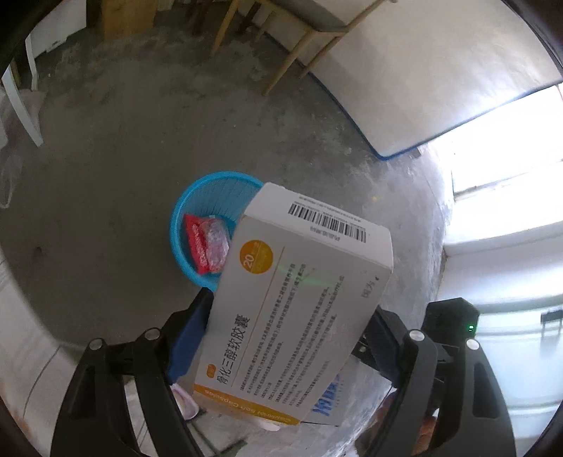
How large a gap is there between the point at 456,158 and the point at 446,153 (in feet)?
0.862

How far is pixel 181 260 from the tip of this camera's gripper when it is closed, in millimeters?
315

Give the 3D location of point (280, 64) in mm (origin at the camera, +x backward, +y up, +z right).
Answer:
(-873, 905, -5)

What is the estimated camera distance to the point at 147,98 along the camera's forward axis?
0.545 m

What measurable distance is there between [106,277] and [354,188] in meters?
1.012

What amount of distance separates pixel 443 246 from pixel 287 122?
1577 millimetres

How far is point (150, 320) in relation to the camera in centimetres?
48.3

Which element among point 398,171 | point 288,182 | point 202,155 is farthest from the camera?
point 398,171

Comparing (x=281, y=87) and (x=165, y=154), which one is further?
(x=281, y=87)

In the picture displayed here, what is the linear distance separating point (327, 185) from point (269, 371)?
0.836m

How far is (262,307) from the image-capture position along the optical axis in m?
0.094

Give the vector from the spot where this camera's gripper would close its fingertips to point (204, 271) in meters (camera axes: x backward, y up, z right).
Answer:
(-0.345, -0.045, -0.176)

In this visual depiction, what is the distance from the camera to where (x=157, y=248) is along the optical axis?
526mm

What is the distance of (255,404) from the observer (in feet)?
0.341

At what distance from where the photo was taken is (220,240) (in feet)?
1.677

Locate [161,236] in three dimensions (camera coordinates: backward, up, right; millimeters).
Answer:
(-536, 2, -332)

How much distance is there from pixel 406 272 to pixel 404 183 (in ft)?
1.883

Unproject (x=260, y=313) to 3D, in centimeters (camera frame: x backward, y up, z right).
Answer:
(-9.5, -3.5, -1.0)

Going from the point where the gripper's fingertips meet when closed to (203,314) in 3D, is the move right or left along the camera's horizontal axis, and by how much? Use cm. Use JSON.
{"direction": "left", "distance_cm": 3.8}

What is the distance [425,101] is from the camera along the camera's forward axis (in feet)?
2.250

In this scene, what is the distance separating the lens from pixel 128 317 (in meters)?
0.452

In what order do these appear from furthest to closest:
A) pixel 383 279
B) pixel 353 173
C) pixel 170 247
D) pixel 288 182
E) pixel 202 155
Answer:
pixel 353 173 → pixel 288 182 → pixel 202 155 → pixel 170 247 → pixel 383 279

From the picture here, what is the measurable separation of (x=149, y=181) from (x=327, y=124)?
0.823m

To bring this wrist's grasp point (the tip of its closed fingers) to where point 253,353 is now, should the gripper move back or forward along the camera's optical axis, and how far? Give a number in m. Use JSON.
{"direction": "back", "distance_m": 0.033}

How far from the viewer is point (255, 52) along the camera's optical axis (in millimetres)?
815

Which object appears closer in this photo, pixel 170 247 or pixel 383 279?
pixel 383 279

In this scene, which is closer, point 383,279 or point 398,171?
point 383,279
